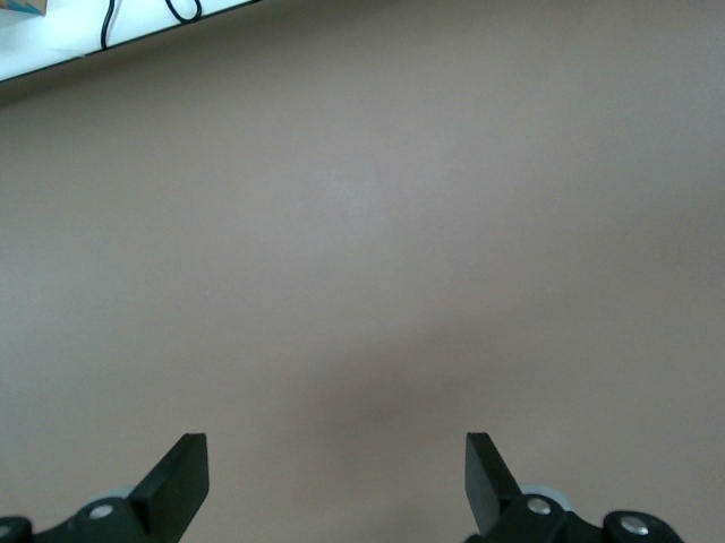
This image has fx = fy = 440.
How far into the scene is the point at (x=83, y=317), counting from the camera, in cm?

Approximately 61 cm

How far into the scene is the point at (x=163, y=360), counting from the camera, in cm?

Approximately 61 cm

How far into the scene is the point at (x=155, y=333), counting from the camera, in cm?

Approximately 61 cm

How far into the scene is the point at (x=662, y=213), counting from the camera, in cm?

Approximately 57 cm

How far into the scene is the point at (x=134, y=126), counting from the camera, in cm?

Approximately 59 cm

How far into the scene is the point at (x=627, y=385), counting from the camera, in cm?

Approximately 58 cm

